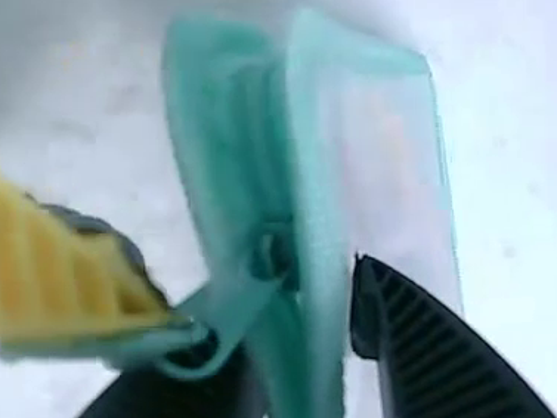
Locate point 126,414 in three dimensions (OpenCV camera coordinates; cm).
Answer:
(-2.1, 2.9, 9.8)

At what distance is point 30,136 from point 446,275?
17.8 cm

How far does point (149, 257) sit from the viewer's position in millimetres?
241

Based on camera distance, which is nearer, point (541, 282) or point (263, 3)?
point (263, 3)

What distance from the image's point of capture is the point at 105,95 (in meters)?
0.23

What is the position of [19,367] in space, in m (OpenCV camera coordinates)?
(-0.079, 0.049, 0.221)

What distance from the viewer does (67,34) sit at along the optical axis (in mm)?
227

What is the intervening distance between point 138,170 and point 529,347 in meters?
0.22

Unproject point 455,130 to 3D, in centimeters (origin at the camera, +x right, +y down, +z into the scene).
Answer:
(8.4, -3.8, 31.1)

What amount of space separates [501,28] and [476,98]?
0.134ft

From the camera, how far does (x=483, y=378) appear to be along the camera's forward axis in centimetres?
10.1

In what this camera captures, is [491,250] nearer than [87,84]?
No

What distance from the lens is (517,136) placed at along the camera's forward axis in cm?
33.2

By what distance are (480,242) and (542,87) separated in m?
0.09

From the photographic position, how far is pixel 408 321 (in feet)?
0.39

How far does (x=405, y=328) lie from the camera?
0.12 metres

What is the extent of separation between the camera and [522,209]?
33.4 centimetres

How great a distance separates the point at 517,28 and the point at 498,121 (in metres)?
0.05

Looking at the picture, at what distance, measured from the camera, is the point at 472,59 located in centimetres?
31.6

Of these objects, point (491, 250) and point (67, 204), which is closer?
point (67, 204)

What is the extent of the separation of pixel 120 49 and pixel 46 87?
0.090ft
